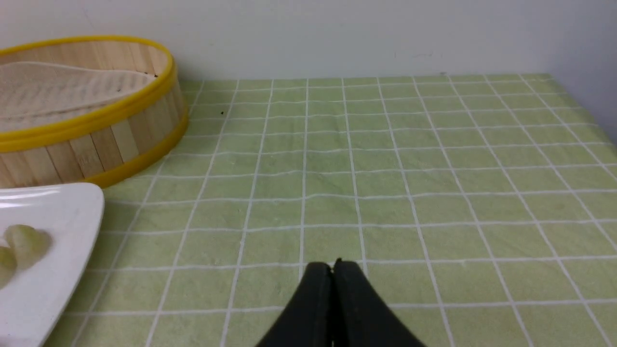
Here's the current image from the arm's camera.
| pixel (429, 281) z-depth | 314 millimetres |
| farther-by pixel (166, 180) vs pixel (533, 243) | 84 millimetres |
| range to pixel (174, 188) | 415 millimetres |
| pixel (182, 20) camera range | 572 millimetres |
| pixel (5, 232) depth from viewpoint | 343 millimetres |
| viewer distance to pixel (585, 17) | 552 millimetres |
| pixel (174, 188) → pixel (5, 232) length | 135 millimetres |
